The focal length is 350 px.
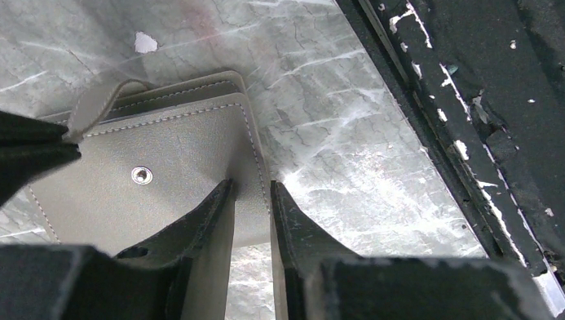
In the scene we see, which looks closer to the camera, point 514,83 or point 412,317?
point 412,317

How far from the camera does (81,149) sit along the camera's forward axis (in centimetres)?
14.1

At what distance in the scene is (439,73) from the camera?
0.138 metres

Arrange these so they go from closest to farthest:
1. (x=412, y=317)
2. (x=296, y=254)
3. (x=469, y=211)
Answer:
(x=412, y=317) → (x=296, y=254) → (x=469, y=211)

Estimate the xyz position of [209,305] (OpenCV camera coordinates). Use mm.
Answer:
(-17, 34, 83)

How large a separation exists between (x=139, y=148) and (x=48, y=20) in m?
0.067

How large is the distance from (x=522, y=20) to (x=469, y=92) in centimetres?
3.0

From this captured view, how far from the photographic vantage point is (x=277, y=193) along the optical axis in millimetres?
124

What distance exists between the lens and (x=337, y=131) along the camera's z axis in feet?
0.499

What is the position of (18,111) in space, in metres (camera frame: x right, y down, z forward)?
(-0.125, -0.023, 0.159)

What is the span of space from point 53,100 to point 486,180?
19.7 cm

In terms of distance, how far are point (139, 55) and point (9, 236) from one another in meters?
0.137

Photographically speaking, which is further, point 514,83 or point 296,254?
point 514,83

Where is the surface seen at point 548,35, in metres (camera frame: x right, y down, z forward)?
(0.097, -0.045, 0.129)

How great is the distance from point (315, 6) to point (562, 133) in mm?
111

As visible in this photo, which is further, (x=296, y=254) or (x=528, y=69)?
(x=528, y=69)

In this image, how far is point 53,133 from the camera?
0.103 m

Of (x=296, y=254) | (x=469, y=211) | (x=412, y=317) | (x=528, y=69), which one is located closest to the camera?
(x=412, y=317)

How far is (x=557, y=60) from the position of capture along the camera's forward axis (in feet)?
0.436

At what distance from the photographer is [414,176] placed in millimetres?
158

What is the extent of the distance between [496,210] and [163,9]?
0.167m

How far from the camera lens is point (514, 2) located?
0.125 metres

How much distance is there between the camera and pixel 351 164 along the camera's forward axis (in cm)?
15.8
